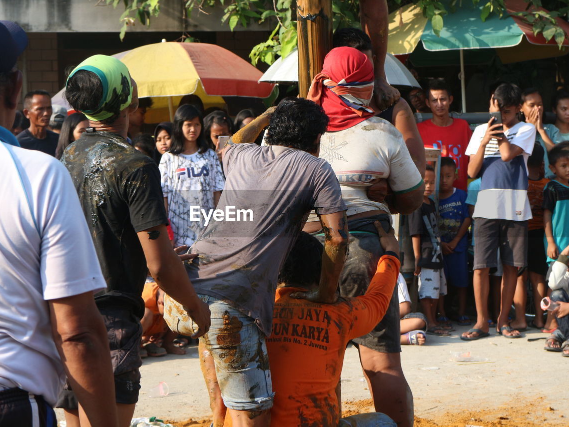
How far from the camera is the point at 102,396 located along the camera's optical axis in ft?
11.9

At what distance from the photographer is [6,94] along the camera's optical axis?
12.0 feet

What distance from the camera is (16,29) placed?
3921 mm

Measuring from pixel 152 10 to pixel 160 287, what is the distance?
13.8m

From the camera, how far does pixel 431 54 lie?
2030cm

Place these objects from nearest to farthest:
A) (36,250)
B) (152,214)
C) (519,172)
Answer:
1. (36,250)
2. (152,214)
3. (519,172)

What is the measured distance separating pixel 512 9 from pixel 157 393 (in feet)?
27.4

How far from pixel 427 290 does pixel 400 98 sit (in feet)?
21.9

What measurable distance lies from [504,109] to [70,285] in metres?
10.8

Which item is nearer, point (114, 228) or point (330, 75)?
point (114, 228)

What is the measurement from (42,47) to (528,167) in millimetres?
9929

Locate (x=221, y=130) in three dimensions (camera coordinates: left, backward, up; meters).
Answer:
(0.65, -14.81, 0.84)

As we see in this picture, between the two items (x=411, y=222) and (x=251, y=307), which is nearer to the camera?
(x=251, y=307)

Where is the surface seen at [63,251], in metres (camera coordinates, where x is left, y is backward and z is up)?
(0.53, -3.44, -0.09)

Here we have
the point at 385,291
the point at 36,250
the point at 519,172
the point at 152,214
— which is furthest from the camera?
the point at 519,172

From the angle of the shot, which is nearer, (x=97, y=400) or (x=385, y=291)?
(x=97, y=400)

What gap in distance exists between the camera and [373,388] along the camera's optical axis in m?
7.33

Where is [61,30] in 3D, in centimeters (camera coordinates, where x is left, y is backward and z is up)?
(317, -2060, 260)

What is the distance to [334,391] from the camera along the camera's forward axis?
20.6ft

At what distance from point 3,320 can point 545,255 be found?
11721 millimetres

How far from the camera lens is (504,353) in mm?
12644

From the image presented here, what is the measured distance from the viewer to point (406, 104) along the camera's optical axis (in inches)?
304

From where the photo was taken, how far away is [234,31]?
22.4 meters
